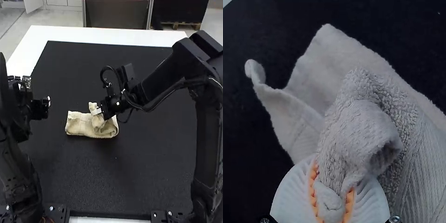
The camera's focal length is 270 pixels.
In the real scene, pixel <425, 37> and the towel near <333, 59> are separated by 8.6 cm, point to point.
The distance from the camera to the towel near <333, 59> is 19.5 cm.
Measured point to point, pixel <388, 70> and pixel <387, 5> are 10.3 cm apart.
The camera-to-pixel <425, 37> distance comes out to 21.3 cm.
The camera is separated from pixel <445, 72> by 19.2 cm.
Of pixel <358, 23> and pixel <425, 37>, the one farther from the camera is pixel <358, 23>.
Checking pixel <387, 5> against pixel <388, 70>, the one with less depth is pixel <388, 70>.
